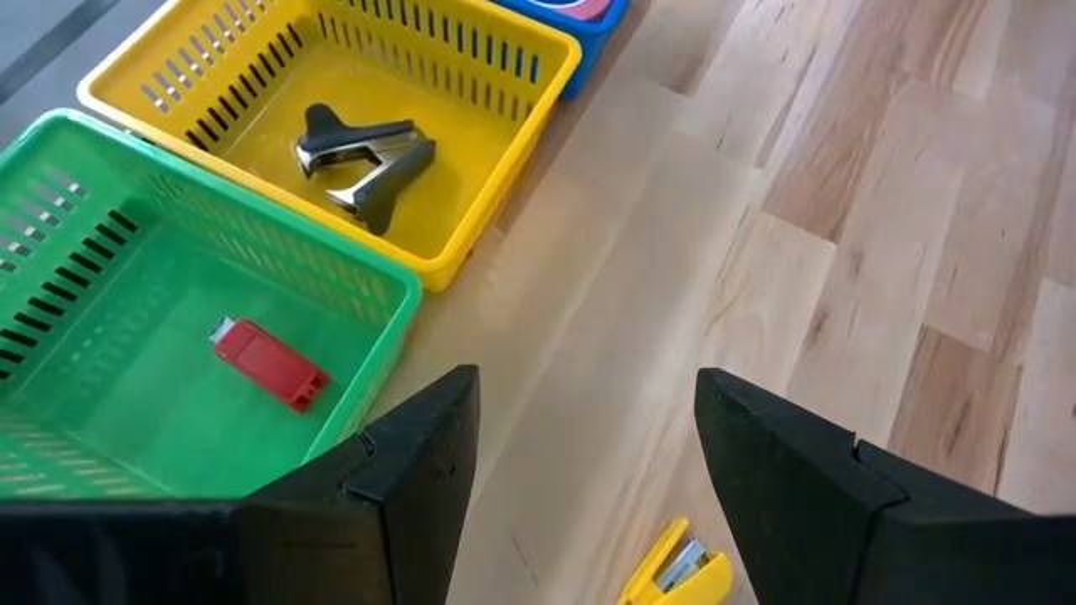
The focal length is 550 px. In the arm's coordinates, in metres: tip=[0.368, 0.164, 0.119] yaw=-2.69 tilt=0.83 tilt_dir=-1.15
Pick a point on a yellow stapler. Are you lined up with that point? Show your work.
Yellow stapler: pixel (681, 577)
Spot straight below the gripper: (558, 489)
Offset right in the image ≈ 0.043 m
Offset up in the image ≈ -0.031 m
Image right, in the arm's axes = (cos(yaw), sin(yaw)) = (cos(-2.69), sin(-2.69)) = (-0.900, -0.436)
Image up, in the arm's axes = (-sin(yaw), cos(yaw)) = (0.436, -0.900)
Move = offset right × image right + offset up × image up = 0.043 × (-0.900, -0.436) + (-0.031) × (0.436, -0.900) = (-0.052, 0.009) m
New position = tip + move = (0.368, 0.164) + (-0.052, 0.009) = (0.316, 0.173) m
Length of the move = √((-0.052)² + 0.009²) = 0.053 m
Lined up (within 0.02 m)? 0.053 ≥ 0.02, so no
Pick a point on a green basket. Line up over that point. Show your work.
Green basket: pixel (147, 251)
Spot straight below the gripper: (558, 489)
Offset right in the image ≈ -0.176 m
Offset up in the image ≈ 0.092 m
Image right, in the arm's axes = (cos(yaw), sin(yaw)) = (cos(-2.69), sin(-2.69)) = (-0.900, -0.436)
Image up, in the arm's axes = (-sin(yaw), cos(yaw)) = (0.436, -0.900)
Move = offset right × image right + offset up × image up = -0.176 × (-0.900, -0.436) + 0.092 × (0.436, -0.900) = (0.199, -0.006) m
New position = tip + move = (0.368, 0.164) + (0.199, -0.006) = (0.567, 0.158) m
Length of the move = √(0.199² + (-0.006)²) = 0.199 m
Lined up before the move (within 0.02 m)? 0.199 ≥ 0.02, so no
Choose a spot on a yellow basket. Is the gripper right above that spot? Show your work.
Yellow basket: pixel (210, 83)
Spot straight below the gripper: (558, 489)
Offset right in the image ≈ -0.153 m
Offset up in the image ≈ 0.160 m
Image right, in the arm's axes = (cos(yaw), sin(yaw)) = (cos(-2.69), sin(-2.69)) = (-0.900, -0.436)
Image up, in the arm's axes = (-sin(yaw), cos(yaw)) = (0.436, -0.900)
Move = offset right × image right + offset up × image up = -0.153 × (-0.900, -0.436) + 0.160 × (0.436, -0.900) = (0.207, -0.077) m
New position = tip + move = (0.368, 0.164) + (0.207, -0.077) = (0.575, 0.087) m
Length of the move = √(0.207² + (-0.077)²) = 0.221 m
Lined up (within 0.02 m)? 0.221 ≥ 0.02, so no
